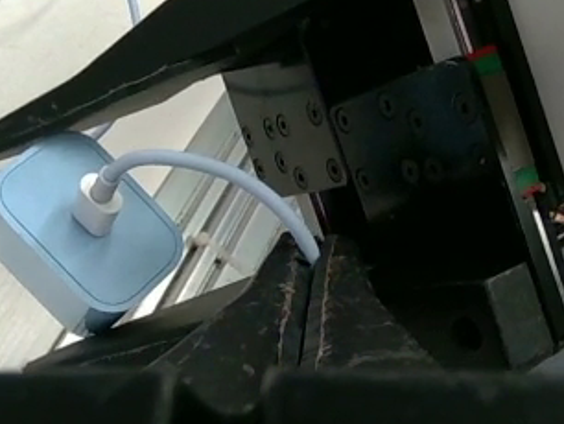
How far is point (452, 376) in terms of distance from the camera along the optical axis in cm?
3.4

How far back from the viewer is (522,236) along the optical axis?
0.14 m

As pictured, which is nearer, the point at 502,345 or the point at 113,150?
the point at 502,345

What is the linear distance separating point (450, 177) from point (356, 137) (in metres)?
0.03

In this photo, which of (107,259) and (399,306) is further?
(107,259)

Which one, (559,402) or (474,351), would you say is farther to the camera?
(474,351)

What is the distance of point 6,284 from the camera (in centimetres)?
38.3

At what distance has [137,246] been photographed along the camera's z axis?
176 millimetres

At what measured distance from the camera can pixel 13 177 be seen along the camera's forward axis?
16.5cm

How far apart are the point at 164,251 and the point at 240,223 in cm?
31.4

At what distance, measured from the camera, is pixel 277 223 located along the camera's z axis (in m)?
0.51

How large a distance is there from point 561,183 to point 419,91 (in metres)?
0.03

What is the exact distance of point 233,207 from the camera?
49.1cm

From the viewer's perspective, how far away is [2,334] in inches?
14.91

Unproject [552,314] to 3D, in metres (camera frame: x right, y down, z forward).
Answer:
(0.053, 0.020, 0.138)

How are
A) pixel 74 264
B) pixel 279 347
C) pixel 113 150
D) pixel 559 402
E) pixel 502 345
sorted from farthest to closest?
pixel 113 150, pixel 74 264, pixel 502 345, pixel 279 347, pixel 559 402

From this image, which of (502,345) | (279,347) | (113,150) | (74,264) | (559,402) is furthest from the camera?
(113,150)

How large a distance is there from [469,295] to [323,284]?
36mm

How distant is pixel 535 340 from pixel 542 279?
1.2cm

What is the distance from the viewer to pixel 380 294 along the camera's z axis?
149 mm

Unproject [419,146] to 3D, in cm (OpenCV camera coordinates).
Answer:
(2.9, -1.4, 15.0)

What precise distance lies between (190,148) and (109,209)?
12.08 inches

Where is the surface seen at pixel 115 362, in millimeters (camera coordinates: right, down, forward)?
(-37, 34, 170)
